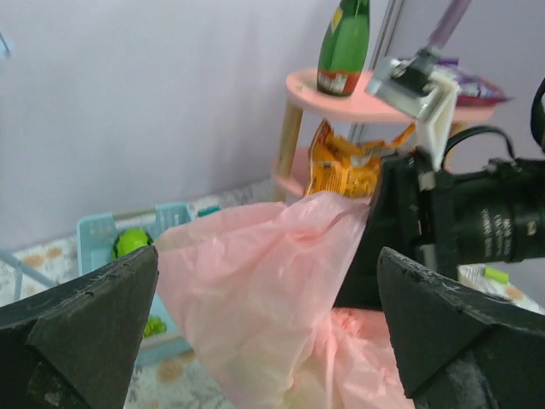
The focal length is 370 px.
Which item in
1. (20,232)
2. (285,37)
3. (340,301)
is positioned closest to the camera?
(340,301)

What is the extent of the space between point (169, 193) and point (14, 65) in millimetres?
389

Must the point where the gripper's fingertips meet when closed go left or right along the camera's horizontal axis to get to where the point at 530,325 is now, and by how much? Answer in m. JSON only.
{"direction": "right", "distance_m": 0.053}

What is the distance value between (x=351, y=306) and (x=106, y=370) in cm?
18.5

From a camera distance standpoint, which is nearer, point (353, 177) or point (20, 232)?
point (353, 177)

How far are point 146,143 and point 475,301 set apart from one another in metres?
0.73

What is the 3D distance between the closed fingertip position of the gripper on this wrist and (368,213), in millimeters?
114

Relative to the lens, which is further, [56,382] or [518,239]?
[518,239]

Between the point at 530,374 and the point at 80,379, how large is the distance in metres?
0.10

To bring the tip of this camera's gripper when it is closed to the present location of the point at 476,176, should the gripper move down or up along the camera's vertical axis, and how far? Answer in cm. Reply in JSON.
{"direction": "up", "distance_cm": 3.7}

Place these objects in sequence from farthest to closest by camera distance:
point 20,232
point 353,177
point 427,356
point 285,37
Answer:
point 285,37 > point 20,232 > point 353,177 > point 427,356

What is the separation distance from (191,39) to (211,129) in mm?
198

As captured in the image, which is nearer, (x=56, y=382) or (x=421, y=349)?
(x=56, y=382)

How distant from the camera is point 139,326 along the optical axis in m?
0.13

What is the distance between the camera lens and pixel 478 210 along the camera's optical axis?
209 millimetres

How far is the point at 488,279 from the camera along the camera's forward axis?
822 mm

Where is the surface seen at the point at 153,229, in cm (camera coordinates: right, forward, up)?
(-24.6, 75.4, -5.2)

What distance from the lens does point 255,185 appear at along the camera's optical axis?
0.97m

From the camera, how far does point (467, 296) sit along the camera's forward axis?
3.65 inches

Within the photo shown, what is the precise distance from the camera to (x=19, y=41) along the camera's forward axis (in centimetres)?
51.7

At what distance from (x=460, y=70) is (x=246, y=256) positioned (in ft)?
1.92

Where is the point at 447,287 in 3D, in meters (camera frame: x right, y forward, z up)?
(0.048, 0.099, -0.023)

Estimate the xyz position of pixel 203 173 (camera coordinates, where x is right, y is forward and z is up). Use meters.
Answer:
(-0.165, 0.869, 0.074)

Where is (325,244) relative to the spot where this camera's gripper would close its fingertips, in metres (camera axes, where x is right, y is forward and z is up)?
(0.037, 0.085, -0.005)

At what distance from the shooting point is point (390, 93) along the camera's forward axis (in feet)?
0.69

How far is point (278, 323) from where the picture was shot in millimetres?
226

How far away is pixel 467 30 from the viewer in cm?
79.2
